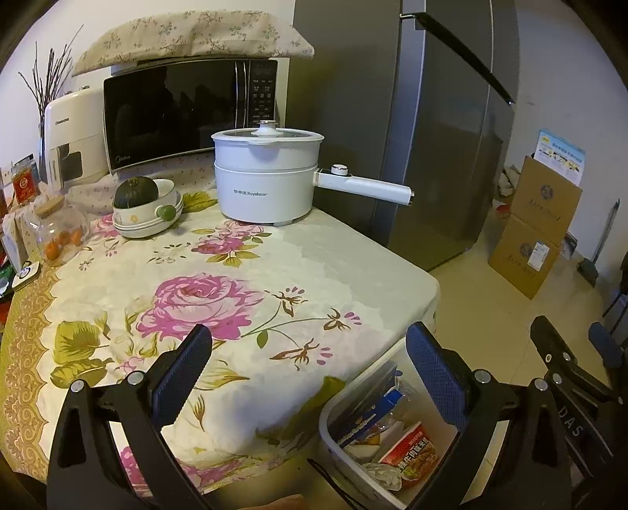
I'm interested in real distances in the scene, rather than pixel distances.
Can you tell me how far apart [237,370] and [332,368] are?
100mm

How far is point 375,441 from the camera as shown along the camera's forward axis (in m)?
0.366

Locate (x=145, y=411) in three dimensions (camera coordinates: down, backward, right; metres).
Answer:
(0.046, -0.049, -0.049)

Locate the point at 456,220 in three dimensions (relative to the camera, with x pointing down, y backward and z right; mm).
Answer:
(-144, -764, 543)

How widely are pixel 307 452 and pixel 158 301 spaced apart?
0.306 meters

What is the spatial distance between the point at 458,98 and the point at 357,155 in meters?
0.328

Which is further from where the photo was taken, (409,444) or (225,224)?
(225,224)

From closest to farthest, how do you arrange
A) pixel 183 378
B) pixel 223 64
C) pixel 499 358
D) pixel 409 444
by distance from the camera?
pixel 183 378 < pixel 409 444 < pixel 223 64 < pixel 499 358

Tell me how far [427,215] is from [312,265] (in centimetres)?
42.6

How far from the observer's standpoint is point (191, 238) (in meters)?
0.422

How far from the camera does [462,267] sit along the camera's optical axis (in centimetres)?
95.2

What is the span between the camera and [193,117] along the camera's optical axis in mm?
456

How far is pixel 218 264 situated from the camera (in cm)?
36.8

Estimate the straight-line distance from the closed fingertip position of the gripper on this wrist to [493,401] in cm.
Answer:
10.1

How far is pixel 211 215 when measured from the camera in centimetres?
49.9

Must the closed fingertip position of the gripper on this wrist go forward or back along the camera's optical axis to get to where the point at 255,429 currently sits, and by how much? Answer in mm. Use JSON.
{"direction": "forward", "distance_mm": 46}

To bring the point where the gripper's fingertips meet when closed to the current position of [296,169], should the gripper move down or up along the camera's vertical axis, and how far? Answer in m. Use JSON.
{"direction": "up", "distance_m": 0.200}

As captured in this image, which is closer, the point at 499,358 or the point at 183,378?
the point at 183,378

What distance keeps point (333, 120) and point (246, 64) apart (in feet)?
0.975

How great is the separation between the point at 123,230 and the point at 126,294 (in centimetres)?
16.2

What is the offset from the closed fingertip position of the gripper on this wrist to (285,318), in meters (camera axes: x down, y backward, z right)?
(0.038, -0.161, -0.029)

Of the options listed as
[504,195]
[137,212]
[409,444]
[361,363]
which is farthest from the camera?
[504,195]

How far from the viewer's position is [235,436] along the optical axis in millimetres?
169

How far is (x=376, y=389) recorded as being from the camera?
333mm

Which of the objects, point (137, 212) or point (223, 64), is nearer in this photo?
point (137, 212)

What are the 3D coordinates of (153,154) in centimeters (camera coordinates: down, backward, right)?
(-25.3, -45.5, -37.5)

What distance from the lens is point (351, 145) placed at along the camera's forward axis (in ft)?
1.927
